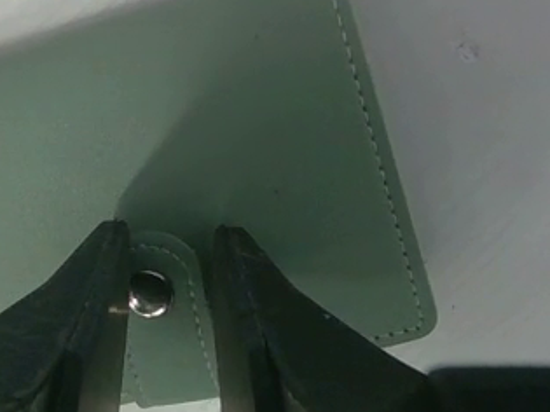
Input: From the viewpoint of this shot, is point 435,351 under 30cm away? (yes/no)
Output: Yes
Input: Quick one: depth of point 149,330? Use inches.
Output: 6.1
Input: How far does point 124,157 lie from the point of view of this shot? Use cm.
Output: 14.6
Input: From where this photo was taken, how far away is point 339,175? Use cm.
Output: 14.9
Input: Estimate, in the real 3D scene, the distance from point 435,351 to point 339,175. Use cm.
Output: 5.0
